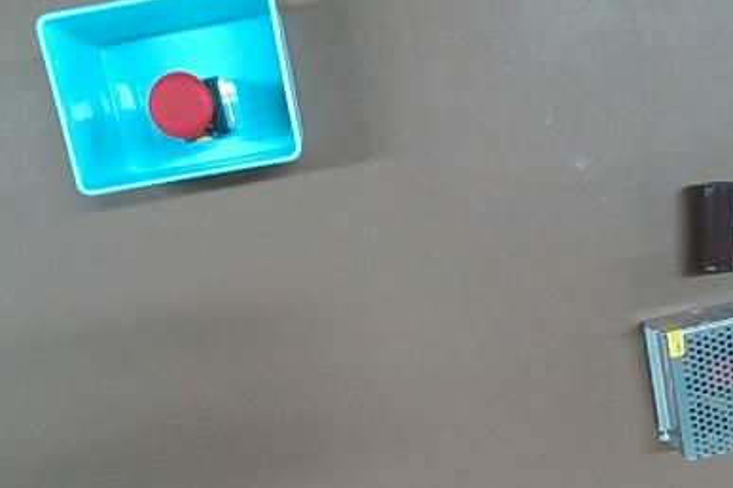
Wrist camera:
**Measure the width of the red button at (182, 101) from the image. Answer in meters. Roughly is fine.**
0.04 m

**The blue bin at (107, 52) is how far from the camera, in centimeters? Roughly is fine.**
50 cm

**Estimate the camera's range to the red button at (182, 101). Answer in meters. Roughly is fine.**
0.43 m

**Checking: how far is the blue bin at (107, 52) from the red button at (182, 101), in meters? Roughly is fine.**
0.11 m

